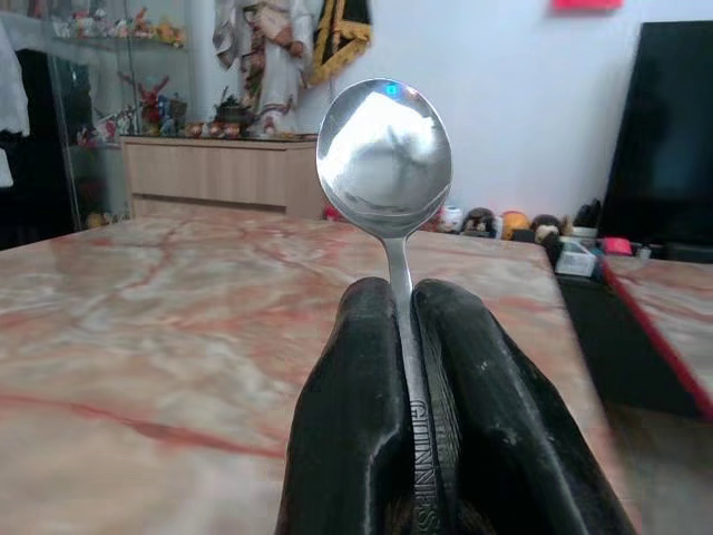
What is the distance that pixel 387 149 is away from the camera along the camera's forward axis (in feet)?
0.427

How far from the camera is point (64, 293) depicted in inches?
22.54

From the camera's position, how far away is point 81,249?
79.9cm

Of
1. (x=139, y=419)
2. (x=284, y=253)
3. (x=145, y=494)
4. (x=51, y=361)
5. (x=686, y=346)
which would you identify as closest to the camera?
(x=145, y=494)

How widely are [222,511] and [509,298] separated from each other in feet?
1.590

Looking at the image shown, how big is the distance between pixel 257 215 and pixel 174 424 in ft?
2.640

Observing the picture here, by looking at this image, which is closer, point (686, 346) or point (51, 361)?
point (51, 361)

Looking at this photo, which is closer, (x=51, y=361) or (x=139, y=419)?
(x=139, y=419)

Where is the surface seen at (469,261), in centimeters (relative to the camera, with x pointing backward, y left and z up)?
(-81.9, -21.0, 0.4)

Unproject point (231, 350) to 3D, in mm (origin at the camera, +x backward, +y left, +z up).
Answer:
(-446, 123, -87)

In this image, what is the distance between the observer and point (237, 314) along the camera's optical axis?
1.738 ft

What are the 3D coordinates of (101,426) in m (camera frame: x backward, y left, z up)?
(-0.330, 0.187, -0.120)

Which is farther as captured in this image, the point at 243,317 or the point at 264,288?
the point at 264,288

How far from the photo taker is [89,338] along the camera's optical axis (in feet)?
1.500

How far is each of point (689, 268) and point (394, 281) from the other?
1.032 m

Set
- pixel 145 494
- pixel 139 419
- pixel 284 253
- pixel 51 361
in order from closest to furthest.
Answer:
pixel 145 494 → pixel 139 419 → pixel 51 361 → pixel 284 253

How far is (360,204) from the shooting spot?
129 mm

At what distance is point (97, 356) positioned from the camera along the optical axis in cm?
42.4

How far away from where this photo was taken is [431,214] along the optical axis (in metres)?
0.128

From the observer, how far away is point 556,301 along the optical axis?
2.076ft

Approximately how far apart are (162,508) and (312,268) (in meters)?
0.485

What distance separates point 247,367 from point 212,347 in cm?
5.7

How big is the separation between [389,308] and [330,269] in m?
0.642
